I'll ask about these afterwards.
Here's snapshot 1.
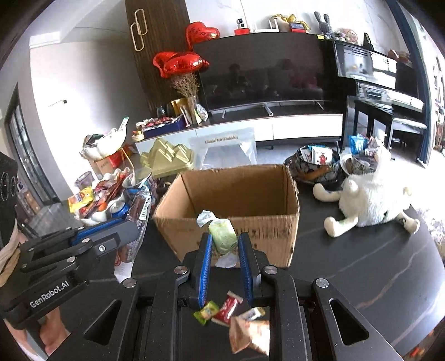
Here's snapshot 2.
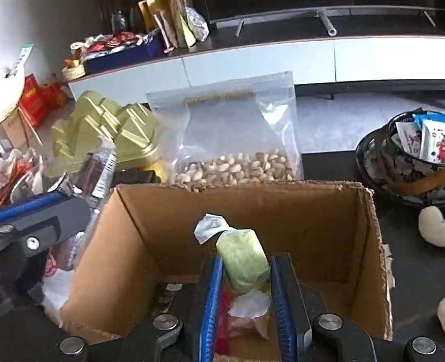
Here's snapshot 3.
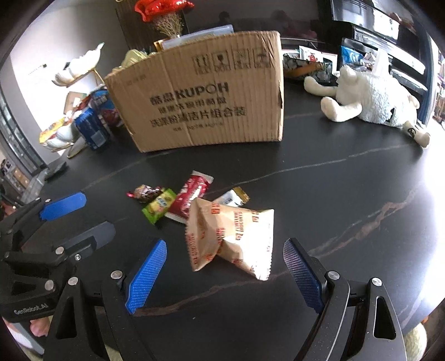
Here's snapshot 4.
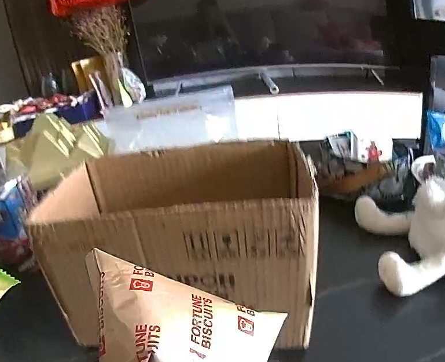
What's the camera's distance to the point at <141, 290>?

10.1 centimeters

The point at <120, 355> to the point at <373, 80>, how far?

178.4 centimeters

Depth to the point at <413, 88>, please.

145.6 centimeters

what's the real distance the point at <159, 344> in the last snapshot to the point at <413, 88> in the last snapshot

171.7 centimeters

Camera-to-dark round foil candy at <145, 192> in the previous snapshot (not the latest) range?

20.2 centimeters

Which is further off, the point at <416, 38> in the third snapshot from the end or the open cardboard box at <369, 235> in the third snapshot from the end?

the point at <416, 38> in the third snapshot from the end

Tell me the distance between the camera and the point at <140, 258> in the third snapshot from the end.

33.5 centimeters

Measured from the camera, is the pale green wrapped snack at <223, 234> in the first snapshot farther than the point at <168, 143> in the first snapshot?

no

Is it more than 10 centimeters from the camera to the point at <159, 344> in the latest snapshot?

no

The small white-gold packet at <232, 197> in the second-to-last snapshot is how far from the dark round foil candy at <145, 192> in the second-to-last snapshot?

11.2 centimeters

